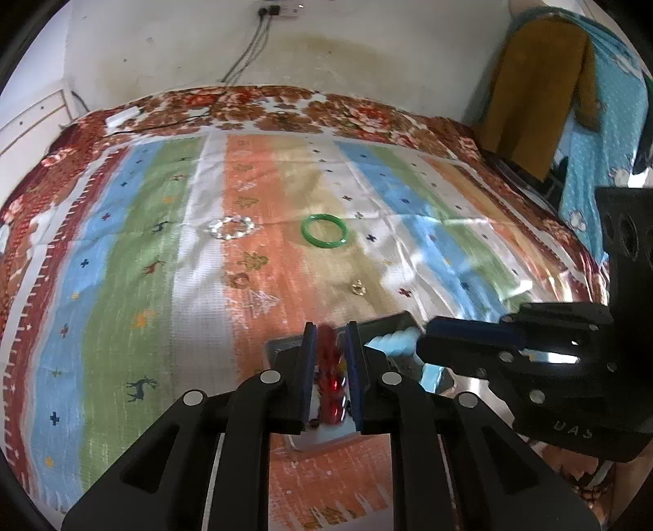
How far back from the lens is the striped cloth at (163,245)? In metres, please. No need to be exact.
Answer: ~0.30 metres
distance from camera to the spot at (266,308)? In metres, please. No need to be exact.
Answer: ~0.28 metres
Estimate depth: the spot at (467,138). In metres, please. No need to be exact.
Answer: ~0.99 metres
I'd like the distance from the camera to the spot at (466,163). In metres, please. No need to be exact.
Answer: ~0.95 metres
